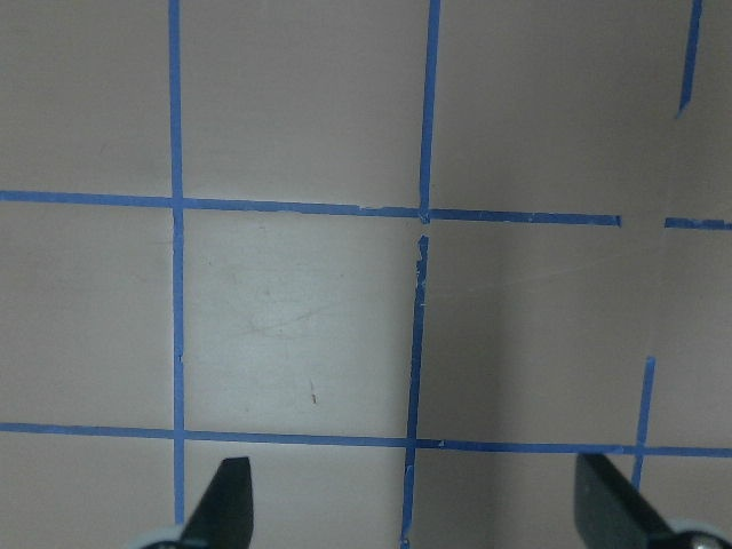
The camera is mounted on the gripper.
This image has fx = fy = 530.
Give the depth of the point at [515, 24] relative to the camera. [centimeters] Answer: around 48.9 cm
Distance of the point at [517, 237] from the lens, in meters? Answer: around 0.519 m
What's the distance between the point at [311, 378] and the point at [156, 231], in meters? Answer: around 0.211 m
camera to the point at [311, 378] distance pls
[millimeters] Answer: around 540 mm
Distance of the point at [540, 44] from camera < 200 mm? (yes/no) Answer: no
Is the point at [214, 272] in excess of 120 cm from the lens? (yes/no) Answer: no
